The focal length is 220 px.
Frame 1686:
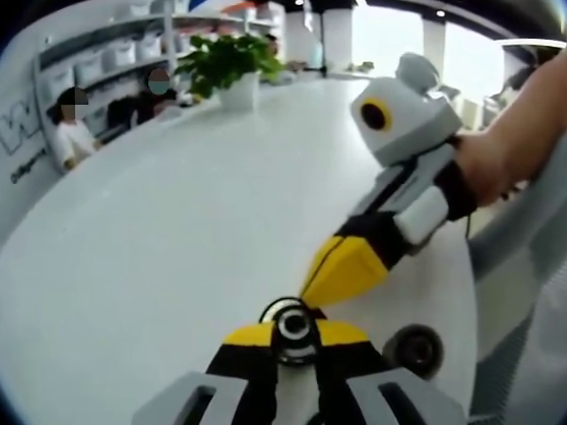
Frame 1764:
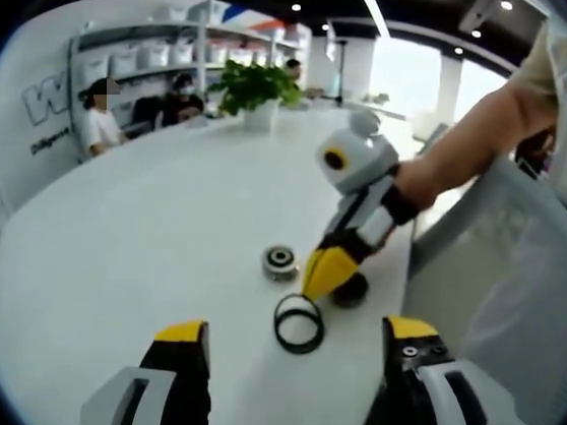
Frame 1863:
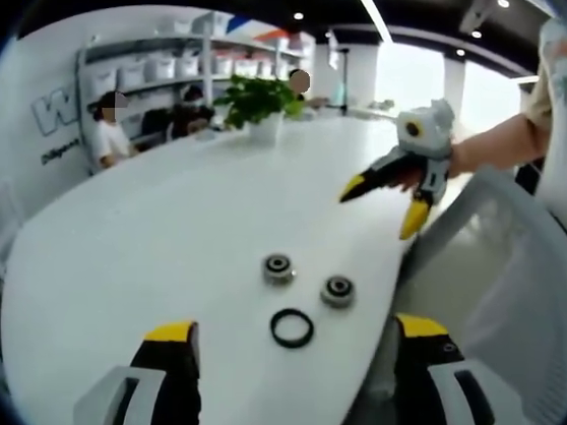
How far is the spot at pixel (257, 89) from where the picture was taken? 743 mm
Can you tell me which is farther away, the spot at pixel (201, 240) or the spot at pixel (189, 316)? the spot at pixel (201, 240)
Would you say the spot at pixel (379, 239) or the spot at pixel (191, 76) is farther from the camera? the spot at pixel (191, 76)
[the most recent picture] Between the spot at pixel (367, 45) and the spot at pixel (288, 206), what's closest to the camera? the spot at pixel (288, 206)
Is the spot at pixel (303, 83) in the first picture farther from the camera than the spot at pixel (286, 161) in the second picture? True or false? true
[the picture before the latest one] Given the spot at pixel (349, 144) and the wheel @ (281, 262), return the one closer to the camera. the spot at pixel (349, 144)
